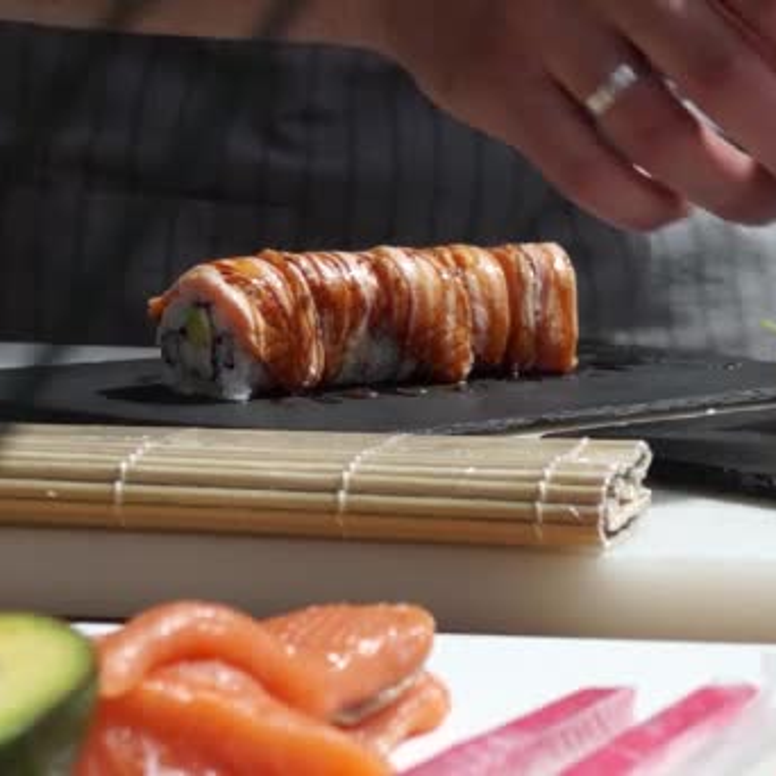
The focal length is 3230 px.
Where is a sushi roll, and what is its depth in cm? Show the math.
Pixel: (368, 318)
Opposite edges: (159, 332), (577, 309)
Span in the image = sqrt((577 - 159)^2 + (332 - 309)^2) = 419 px
Physical span: about 14.9 cm
Distance = focal length * physical span / span in the image = 3230 * 14.9 / 419 = 114.9 cm
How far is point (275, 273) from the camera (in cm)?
113.4
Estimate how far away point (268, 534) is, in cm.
80.9
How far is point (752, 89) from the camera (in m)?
0.83
